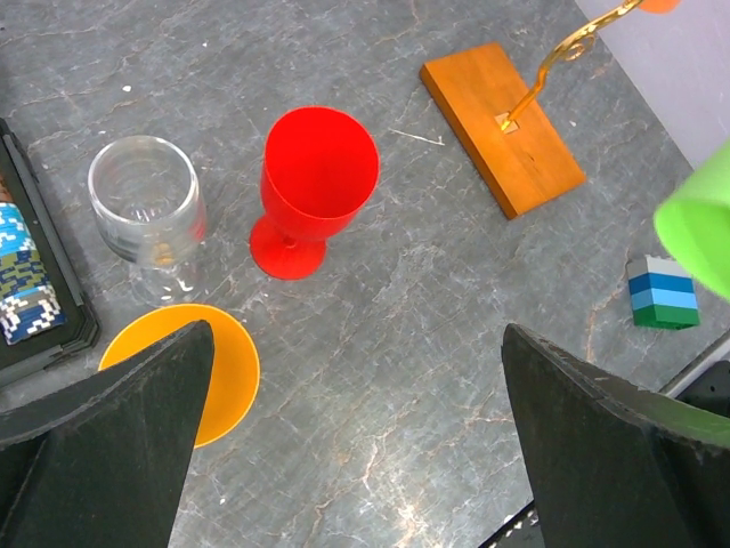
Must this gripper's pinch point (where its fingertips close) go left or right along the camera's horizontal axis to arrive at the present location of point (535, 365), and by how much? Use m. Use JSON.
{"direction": "right", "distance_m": 0.043}

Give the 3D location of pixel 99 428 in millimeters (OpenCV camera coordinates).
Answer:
(-46, 27, 84)

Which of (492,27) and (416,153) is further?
(492,27)

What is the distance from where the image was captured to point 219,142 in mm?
500

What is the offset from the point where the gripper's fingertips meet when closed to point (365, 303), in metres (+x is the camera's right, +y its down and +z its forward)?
(0.002, 0.010, 0.342)

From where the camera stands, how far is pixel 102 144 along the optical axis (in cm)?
46.6

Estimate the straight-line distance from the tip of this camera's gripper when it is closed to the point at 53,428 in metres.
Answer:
0.088

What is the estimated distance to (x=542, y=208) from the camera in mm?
590

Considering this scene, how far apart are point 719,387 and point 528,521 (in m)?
0.295

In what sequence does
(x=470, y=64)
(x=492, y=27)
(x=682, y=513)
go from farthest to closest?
(x=492, y=27) → (x=470, y=64) → (x=682, y=513)

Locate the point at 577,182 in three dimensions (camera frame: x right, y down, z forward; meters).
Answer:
(0.256, -0.111, 0.592)

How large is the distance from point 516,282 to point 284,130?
32.1 centimetres

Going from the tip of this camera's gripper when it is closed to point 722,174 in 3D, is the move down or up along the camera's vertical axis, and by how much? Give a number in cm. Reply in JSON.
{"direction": "up", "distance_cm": 5.8}

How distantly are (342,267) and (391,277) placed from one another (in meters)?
0.052

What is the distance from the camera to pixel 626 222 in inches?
24.50

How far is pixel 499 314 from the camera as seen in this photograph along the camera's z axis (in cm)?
52.9

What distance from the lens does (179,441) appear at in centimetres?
12.1

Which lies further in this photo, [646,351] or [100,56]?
[646,351]

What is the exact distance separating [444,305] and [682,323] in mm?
285

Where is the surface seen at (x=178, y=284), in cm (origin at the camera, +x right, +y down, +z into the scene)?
(-16.9, 1.0, 44.6)

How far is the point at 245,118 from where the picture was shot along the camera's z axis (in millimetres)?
516

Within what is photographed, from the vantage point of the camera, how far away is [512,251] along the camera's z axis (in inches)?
21.99

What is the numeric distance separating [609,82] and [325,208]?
52.8cm

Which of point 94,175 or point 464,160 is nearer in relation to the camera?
point 94,175

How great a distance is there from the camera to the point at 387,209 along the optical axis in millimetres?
530

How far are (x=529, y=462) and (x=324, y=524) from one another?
348 millimetres

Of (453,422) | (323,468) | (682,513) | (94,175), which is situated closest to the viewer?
(682,513)
